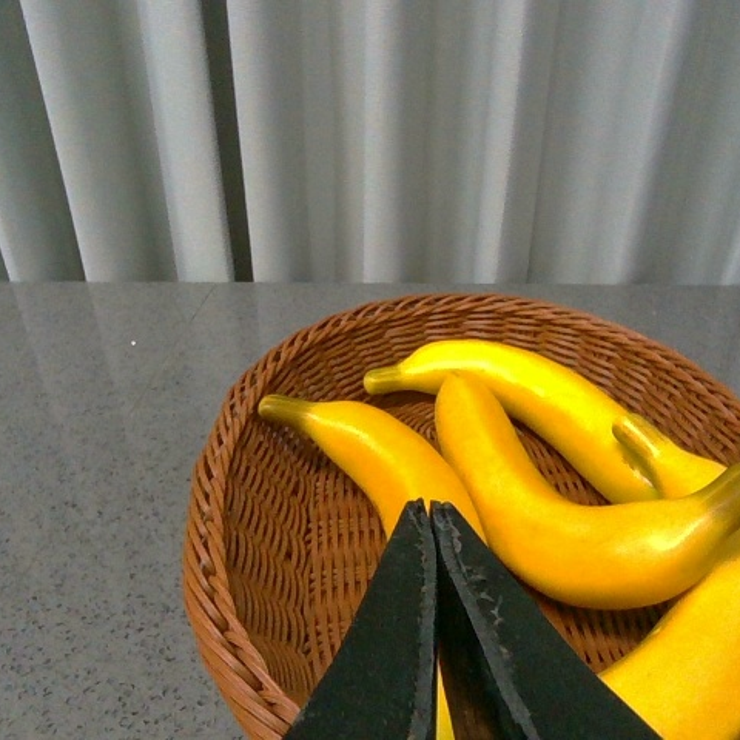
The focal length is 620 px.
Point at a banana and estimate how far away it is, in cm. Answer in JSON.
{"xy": [625, 555], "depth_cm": 22.7}
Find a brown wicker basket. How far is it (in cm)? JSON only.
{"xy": [285, 538], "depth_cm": 28.1}
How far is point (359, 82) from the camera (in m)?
0.554
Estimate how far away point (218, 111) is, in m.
0.563
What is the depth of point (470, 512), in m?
0.269
